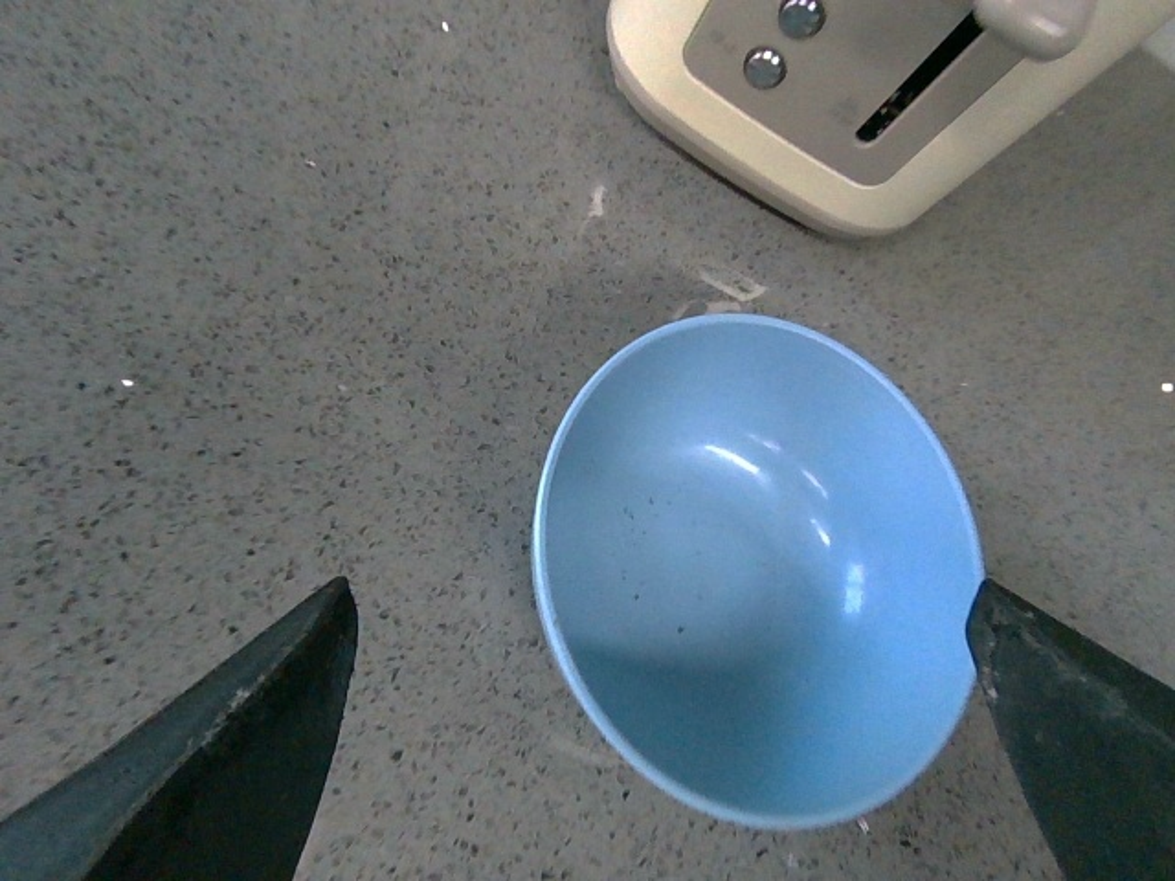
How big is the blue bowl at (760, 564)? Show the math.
Real size ≈ 13.1 cm
Edges: (757, 318), (757, 825)
Size in pixels = 825 - 318 = 507 px
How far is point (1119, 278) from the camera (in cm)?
36.7
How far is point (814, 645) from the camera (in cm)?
23.4
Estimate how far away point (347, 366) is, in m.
0.23
